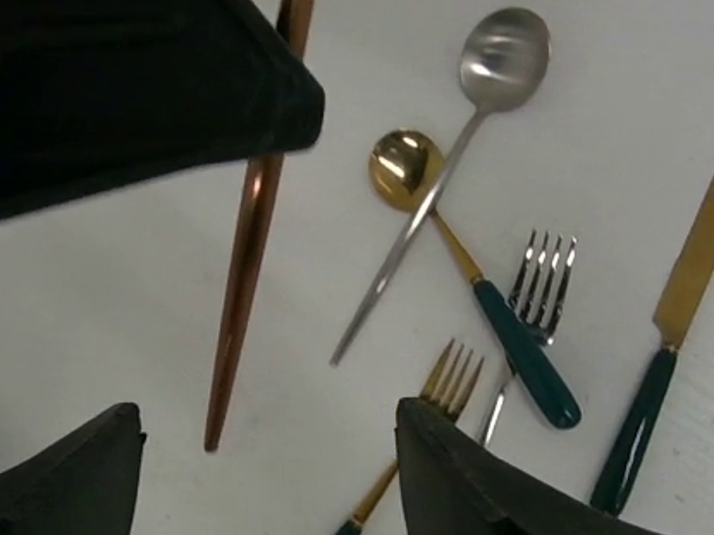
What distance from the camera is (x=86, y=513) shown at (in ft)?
0.337

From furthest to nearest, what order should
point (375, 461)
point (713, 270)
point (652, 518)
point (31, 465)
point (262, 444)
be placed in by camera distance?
point (262, 444), point (375, 461), point (713, 270), point (652, 518), point (31, 465)

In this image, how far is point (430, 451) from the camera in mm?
111

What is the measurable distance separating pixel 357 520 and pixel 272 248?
0.164 meters

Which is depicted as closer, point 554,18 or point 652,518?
point 652,518

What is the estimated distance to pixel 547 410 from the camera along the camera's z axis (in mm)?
316

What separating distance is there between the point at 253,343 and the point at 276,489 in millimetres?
85

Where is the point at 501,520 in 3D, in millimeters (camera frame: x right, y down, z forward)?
(17, 30, 80)

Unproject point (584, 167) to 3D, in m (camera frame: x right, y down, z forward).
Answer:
(0.113, -0.049, 0.359)

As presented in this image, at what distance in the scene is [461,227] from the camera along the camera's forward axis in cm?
37.2

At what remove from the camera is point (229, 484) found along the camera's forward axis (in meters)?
0.376

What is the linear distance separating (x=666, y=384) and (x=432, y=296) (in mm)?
118

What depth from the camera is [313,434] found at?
0.367 meters

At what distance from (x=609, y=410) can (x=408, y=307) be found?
111 mm

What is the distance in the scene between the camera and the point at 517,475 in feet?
0.322

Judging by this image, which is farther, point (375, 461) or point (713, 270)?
point (375, 461)

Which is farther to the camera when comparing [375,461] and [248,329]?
[248,329]

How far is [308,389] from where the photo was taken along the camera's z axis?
0.375 m

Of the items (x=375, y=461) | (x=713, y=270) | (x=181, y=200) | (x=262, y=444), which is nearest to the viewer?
(x=713, y=270)

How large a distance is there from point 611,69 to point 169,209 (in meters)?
0.271

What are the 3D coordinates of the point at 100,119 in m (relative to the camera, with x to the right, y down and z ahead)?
(-0.041, -0.024, 0.108)

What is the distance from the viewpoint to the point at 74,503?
0.097 metres

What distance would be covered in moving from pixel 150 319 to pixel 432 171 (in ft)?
0.650
